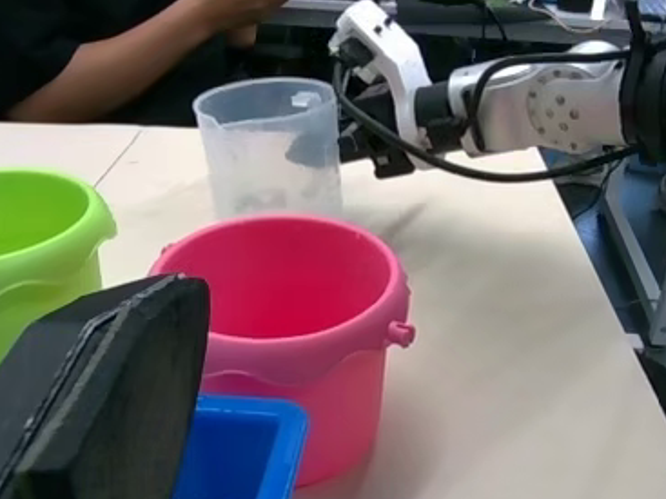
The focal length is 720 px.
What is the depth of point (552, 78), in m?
0.46
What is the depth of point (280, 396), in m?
0.29
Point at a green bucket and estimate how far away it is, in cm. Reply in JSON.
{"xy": [9, 265], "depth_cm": 32.7}
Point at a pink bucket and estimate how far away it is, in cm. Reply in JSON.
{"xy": [303, 351], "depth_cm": 28.0}
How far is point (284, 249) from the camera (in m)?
0.38
